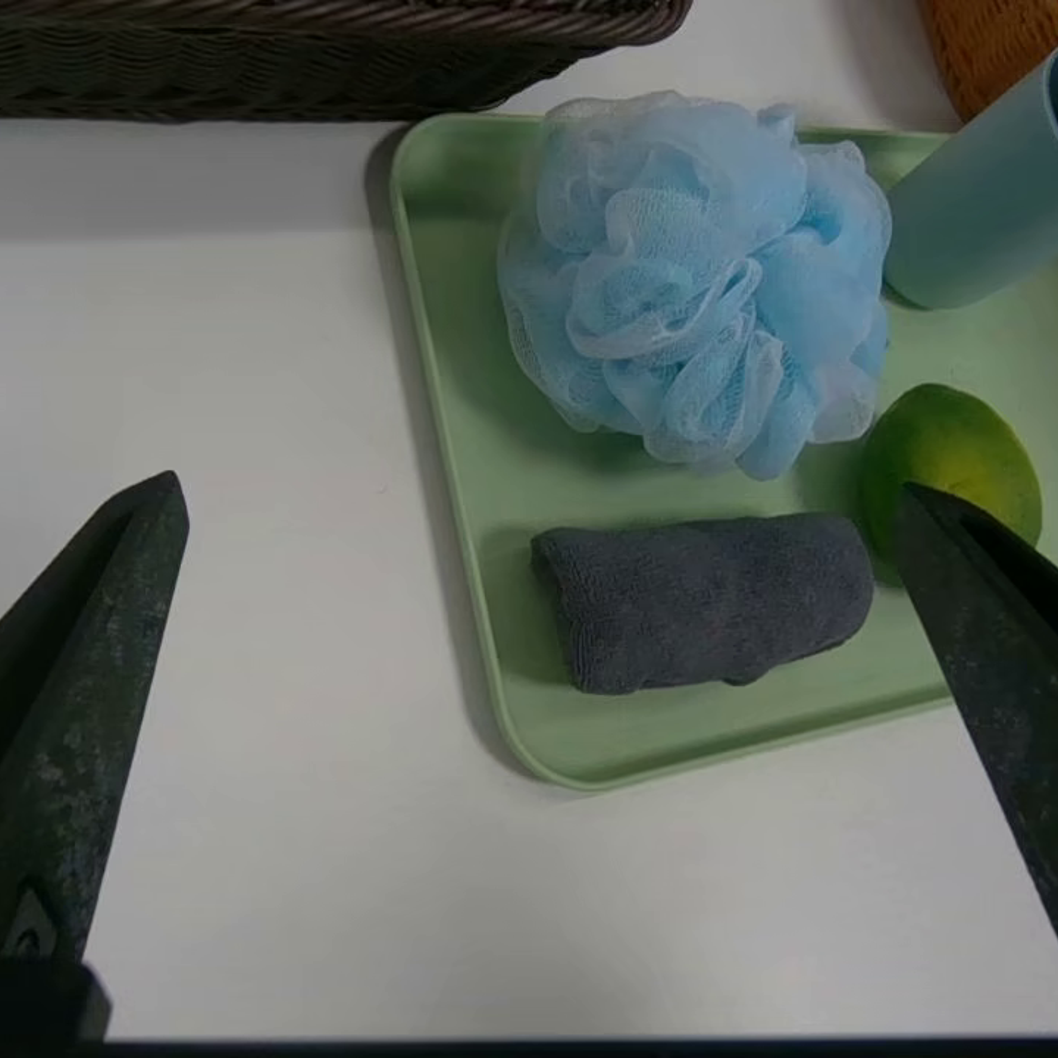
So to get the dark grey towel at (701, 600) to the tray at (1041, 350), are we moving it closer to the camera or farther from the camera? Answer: farther
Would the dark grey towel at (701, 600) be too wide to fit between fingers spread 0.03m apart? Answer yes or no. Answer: yes
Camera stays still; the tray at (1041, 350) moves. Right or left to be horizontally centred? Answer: left
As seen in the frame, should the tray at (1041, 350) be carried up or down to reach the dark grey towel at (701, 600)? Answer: down
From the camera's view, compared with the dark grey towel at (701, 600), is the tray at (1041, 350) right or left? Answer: right
